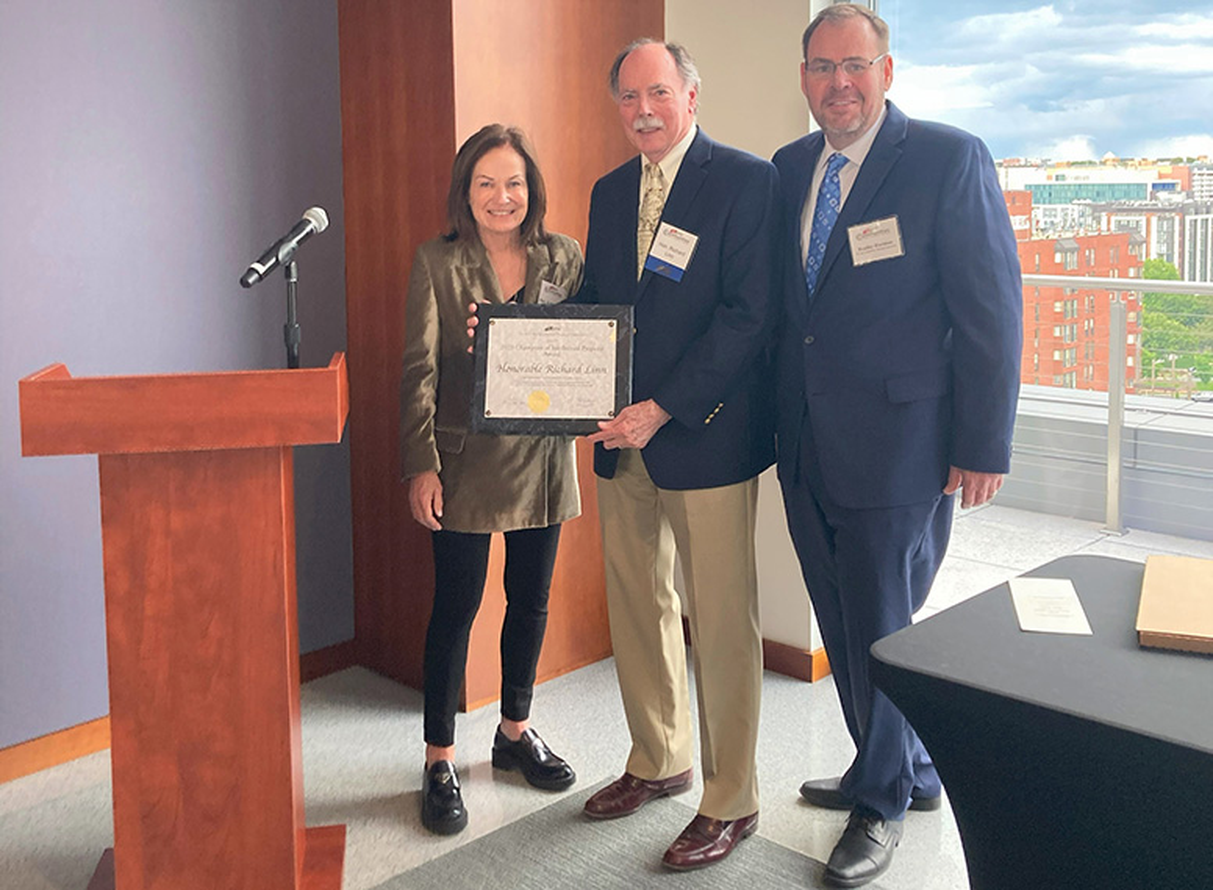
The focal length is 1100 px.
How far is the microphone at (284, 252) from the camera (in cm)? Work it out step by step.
Opposite edges: (244, 288), (324, 209)
Physical size across the line of sight ~ 22.3 cm
Size in pixels = sqrt((324 - 244)**2 + (288 - 209)**2) = 112 px
Distance = focal length * physical size / size in pixels = 1100 * 22.3 / 112 = 219.0 cm
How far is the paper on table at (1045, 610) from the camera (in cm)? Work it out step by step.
Opposite edges: (1007, 582), (1092, 634)
Physical size across the line of sight ~ 14.7 cm
Size in pixels = sqrt((1092 - 1007)**2 + (634 - 582)**2) = 100 px
Distance = focal length * physical size / size in pixels = 1100 * 14.7 / 100 = 161.7 cm
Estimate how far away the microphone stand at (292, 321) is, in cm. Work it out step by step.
Opposite edges: (292, 259), (292, 369)
Physical size across the line of sight ~ 21.5 cm
Size in pixels = 369 - 259 = 110 px
Distance = focal length * physical size / size in pixels = 1100 * 21.5 / 110 = 215.0 cm
